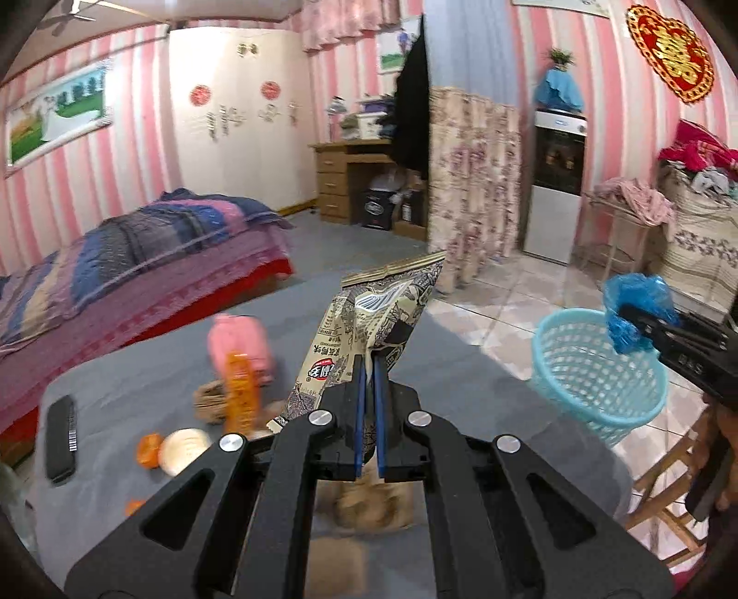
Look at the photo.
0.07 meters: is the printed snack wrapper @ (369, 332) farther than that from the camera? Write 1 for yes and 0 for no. 1
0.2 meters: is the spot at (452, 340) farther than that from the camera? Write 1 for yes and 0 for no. 1
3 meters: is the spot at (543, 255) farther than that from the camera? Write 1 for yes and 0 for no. 0
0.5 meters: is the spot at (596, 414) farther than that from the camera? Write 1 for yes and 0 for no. 0
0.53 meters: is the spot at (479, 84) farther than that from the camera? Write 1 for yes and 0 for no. 1
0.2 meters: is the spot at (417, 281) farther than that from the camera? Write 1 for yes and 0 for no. 0
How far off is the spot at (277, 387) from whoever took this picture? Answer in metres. 0.323 meters
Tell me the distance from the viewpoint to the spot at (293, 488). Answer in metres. 0.048 meters
